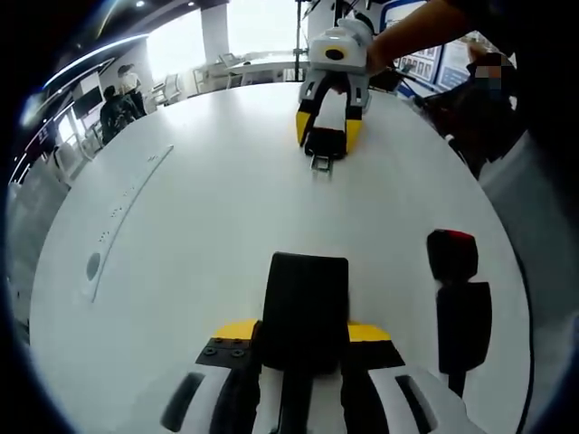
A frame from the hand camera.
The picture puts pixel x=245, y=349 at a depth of 74 millimetres.
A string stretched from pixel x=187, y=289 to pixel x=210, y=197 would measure 103 millimetres.
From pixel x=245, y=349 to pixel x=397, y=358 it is 69 millimetres.
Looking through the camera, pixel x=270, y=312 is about 96 millimetres away.
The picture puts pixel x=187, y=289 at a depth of 135 millimetres.
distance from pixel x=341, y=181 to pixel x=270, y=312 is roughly 159 millimetres
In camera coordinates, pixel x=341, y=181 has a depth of 204 millimetres.
